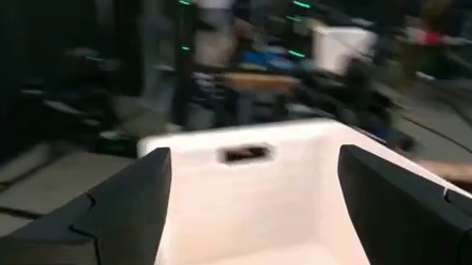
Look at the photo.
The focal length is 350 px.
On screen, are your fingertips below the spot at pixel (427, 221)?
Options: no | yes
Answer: no
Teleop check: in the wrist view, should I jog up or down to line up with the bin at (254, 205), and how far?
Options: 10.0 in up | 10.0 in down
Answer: 10.0 in down
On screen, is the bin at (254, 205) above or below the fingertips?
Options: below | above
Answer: below
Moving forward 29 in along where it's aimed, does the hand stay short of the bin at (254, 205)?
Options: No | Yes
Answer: No
